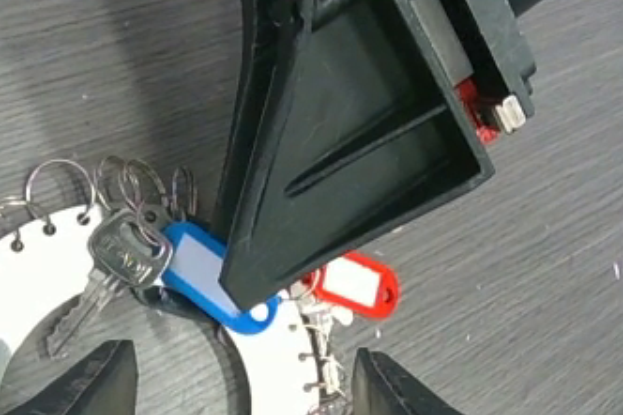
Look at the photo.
If I want a cropped picture showing the blue tag located at (214,278) without the red tag located at (349,286), should I cut from the left or right side? -> right
If paper is unrolled rightward across the image from beyond both, which of the blue tag located at (214,278) or the red tag located at (349,286) vanishes under it first? -> the blue tag
